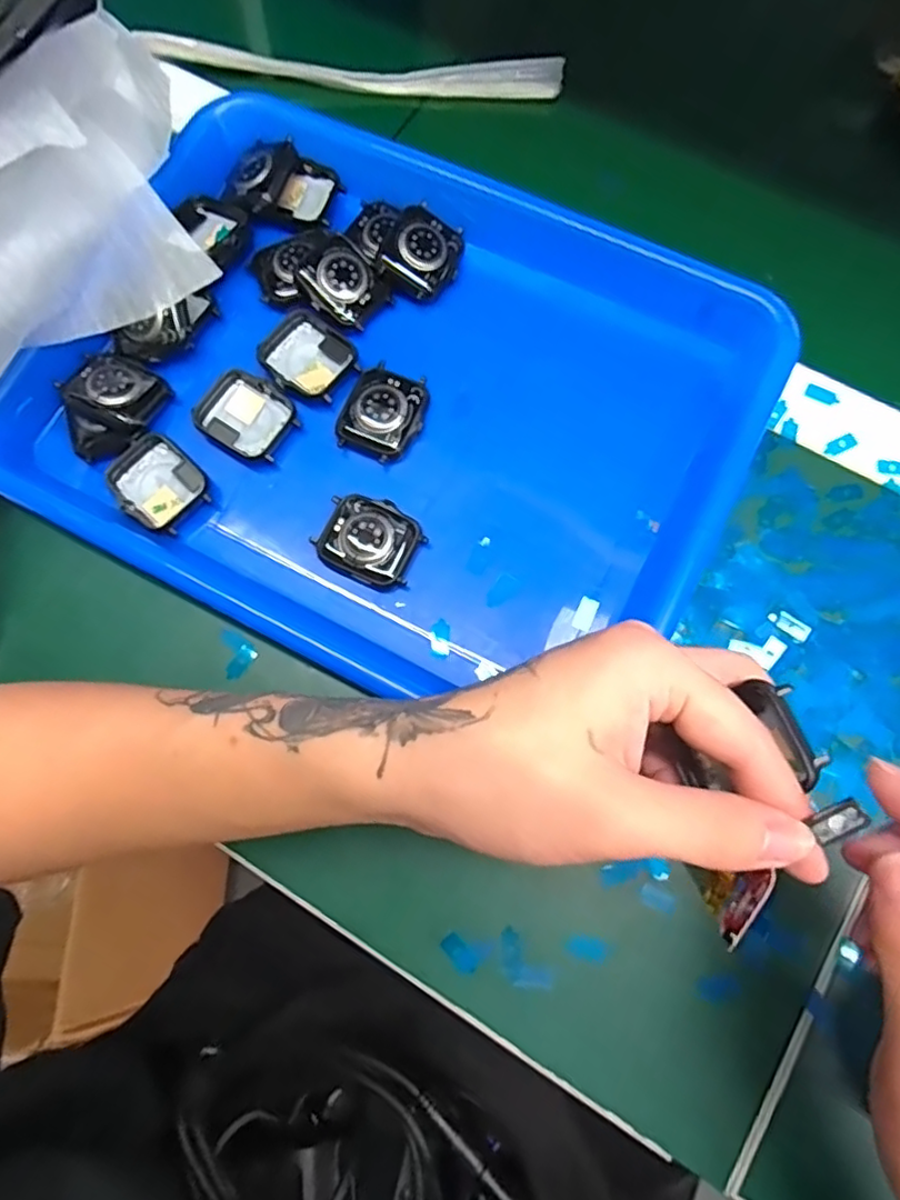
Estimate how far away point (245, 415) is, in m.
0.31
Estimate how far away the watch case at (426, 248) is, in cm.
32.9
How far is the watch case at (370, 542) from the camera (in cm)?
30.2
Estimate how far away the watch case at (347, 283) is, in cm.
32.5
